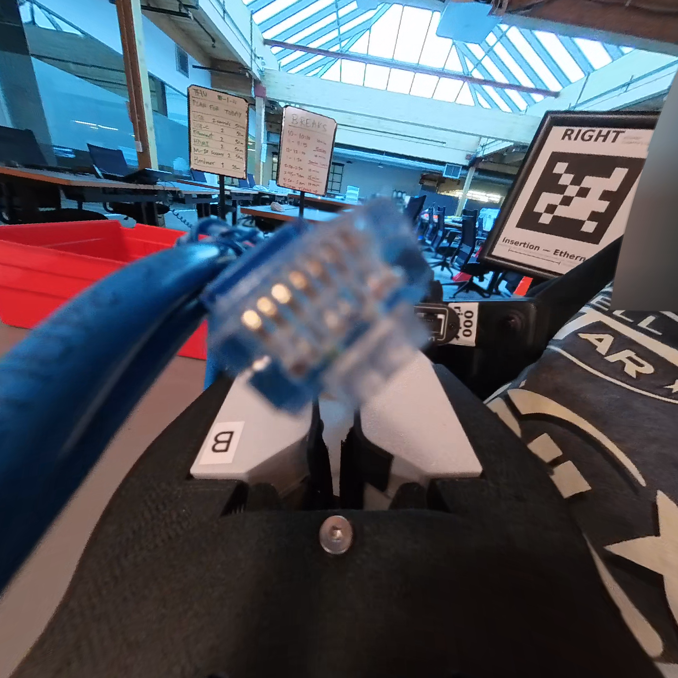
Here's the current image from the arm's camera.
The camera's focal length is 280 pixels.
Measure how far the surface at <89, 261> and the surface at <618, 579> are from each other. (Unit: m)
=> ~0.423 m
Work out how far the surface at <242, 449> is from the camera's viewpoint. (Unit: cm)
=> ~6.8 cm
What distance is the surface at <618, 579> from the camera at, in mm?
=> ~119 mm
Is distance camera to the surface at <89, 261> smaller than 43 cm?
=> yes
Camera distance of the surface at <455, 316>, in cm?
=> ~25.4 cm
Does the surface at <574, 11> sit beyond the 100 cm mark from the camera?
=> yes
